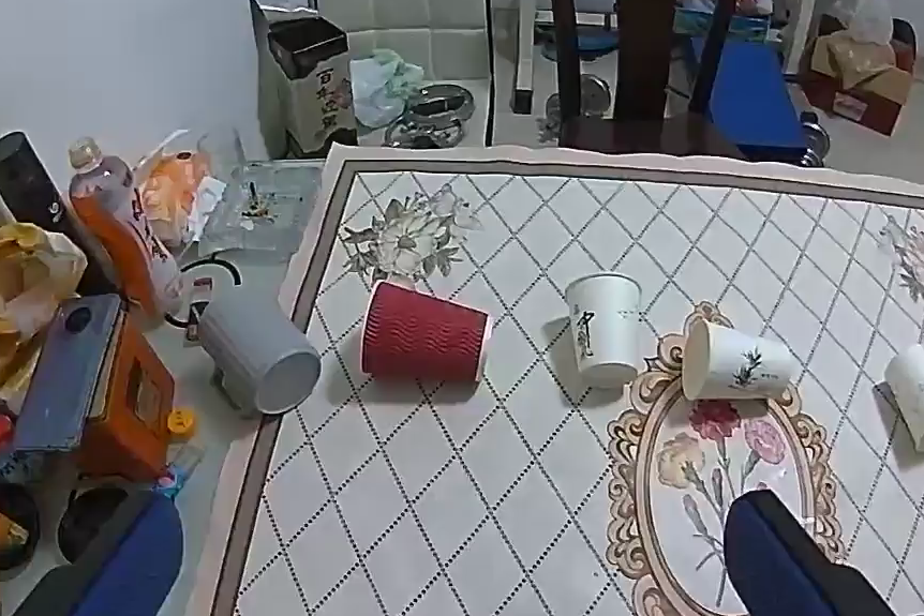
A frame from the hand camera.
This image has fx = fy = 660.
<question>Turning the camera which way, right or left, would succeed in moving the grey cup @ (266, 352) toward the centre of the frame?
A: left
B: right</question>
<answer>A</answer>
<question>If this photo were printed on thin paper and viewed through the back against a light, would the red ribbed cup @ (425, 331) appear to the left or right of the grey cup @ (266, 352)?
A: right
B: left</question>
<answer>B</answer>
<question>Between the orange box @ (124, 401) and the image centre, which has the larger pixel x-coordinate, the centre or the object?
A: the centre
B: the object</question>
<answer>A</answer>
